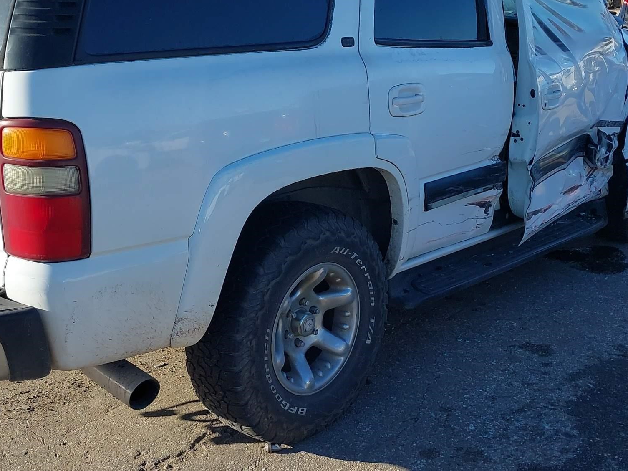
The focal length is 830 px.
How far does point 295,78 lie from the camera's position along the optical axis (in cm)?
283

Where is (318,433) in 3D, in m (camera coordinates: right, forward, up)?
(0.01, 3.28, -0.77)

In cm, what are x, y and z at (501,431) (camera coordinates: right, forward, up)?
(73, 337, -77)

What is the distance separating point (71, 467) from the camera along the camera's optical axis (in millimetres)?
2980

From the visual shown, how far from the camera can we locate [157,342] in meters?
2.60

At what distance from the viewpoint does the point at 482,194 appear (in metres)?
3.93

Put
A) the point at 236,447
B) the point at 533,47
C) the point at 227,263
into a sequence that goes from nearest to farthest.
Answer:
the point at 227,263 < the point at 236,447 < the point at 533,47

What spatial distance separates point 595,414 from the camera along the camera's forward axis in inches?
139

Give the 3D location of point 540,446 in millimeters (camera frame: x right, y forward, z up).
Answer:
(859, 3272, -803)

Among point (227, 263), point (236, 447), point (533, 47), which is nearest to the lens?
point (227, 263)

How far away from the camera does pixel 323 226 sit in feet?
9.92

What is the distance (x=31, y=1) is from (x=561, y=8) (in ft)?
10.2

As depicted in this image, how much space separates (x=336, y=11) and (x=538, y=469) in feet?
6.01

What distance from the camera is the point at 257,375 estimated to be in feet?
9.55

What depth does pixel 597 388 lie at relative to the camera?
3.74m

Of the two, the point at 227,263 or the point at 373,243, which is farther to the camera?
the point at 373,243

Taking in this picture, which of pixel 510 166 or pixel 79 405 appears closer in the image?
pixel 79 405

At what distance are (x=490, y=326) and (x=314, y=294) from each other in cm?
150

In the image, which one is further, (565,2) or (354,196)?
(565,2)

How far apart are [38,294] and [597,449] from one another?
2.18 m

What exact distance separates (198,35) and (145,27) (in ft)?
0.66

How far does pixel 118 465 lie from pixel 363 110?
1.59 metres

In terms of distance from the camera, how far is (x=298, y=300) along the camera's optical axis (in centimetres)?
310
